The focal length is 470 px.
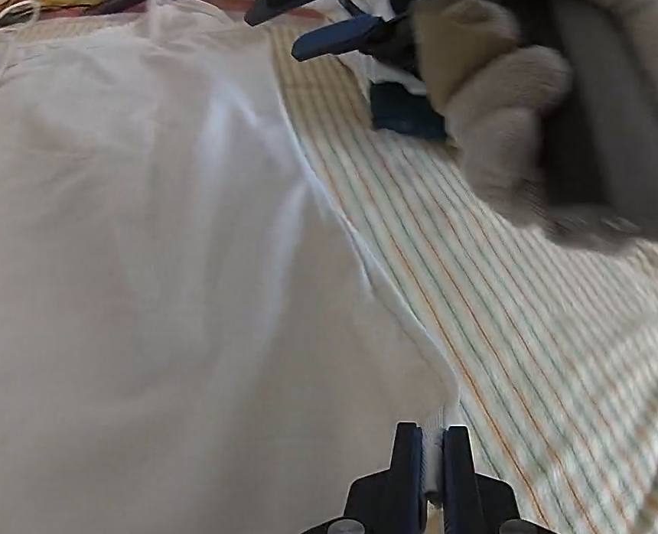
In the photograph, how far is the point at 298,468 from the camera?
138mm

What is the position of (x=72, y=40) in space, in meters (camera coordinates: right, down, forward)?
(-0.224, -0.191, 0.321)

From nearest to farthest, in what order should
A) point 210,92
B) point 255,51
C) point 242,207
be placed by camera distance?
1. point 242,207
2. point 210,92
3. point 255,51

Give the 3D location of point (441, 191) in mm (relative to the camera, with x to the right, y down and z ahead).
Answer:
(63, -44, 264)

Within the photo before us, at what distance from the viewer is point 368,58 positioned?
277mm

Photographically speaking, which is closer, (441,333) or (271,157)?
(441,333)

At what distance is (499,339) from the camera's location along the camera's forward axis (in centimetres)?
19.5

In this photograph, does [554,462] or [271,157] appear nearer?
[554,462]

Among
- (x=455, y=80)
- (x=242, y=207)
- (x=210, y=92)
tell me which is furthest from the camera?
(x=210, y=92)

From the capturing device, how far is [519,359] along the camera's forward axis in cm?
19.0

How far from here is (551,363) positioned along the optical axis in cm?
19.2

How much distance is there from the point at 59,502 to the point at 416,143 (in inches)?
10.86

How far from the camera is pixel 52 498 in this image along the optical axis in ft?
0.369

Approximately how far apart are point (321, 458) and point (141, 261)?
10.2 cm

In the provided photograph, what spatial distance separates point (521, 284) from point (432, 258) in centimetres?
4.9

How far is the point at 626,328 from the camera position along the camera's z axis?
22.0cm

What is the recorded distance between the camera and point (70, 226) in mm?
182

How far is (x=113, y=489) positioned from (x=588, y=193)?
161 millimetres

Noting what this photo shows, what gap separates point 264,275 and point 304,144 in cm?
11.0

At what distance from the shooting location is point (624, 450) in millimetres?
164

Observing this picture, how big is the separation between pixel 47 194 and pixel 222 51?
0.595 ft

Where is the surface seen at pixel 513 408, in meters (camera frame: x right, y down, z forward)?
(0.072, 0.056, 0.171)

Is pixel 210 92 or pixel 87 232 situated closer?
pixel 87 232
